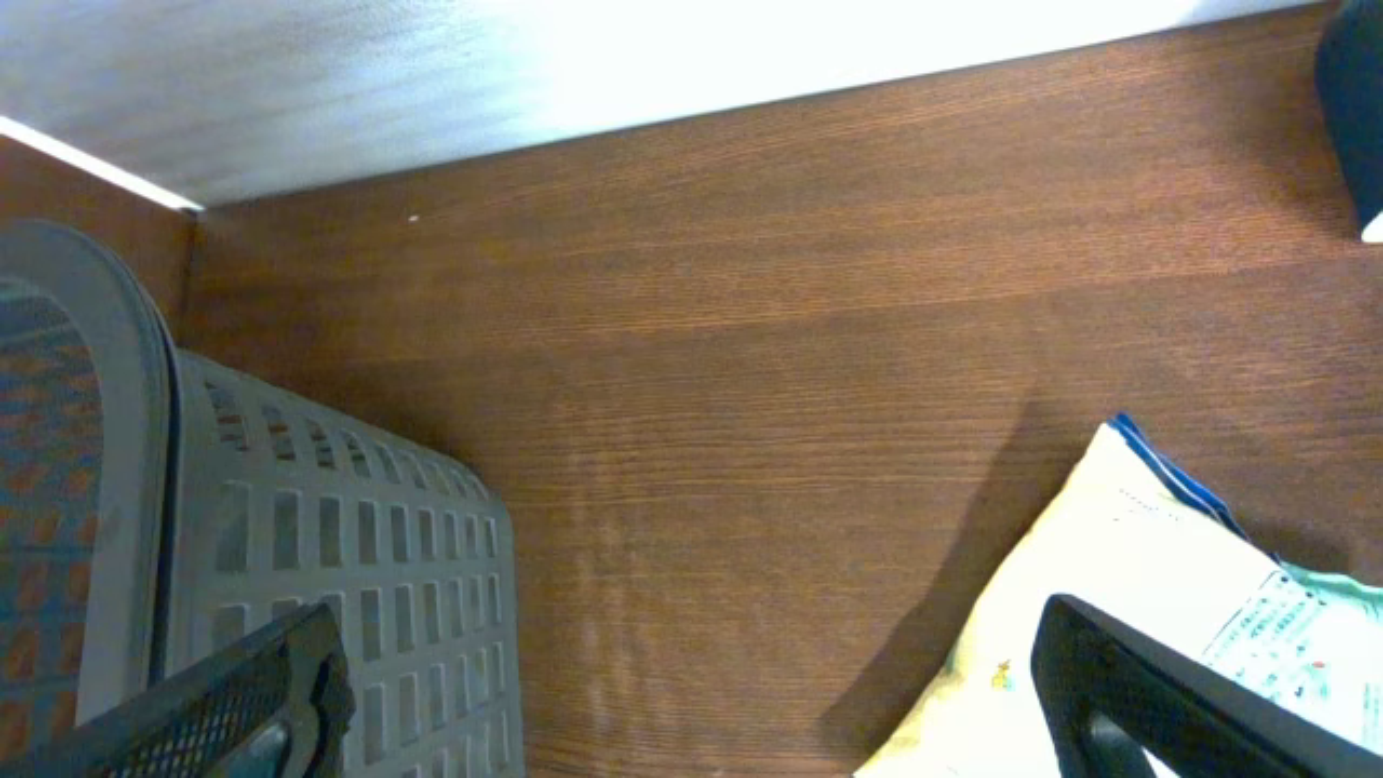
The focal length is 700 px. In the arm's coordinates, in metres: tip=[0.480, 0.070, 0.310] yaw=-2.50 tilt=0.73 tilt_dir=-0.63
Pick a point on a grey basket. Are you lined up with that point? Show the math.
Grey basket: pixel (329, 515)
Spot straight below the gripper: (836, 578)
Error right in the image ≈ -0.188 m
Error up in the image ≈ 0.026 m
Image right, in the arm's axes = (cos(yaw), sin(yaw)) = (cos(-2.50), sin(-2.50)) = (-0.801, -0.598)
Image up, in the arm's axes = (-sin(yaw), cos(yaw)) = (0.598, -0.801)
Move = error right × image right + error up × image up = -0.188 × (-0.801, -0.598) + 0.026 × (0.598, -0.801) = (0.166, 0.092) m
Goal = tip + move = (0.480, 0.070) + (0.166, 0.092) = (0.646, 0.162) m
Distance to move = √(0.166² + 0.092²) = 0.190 m
Lined up (within 0.02 m)? 0.190 ≥ 0.02, so no
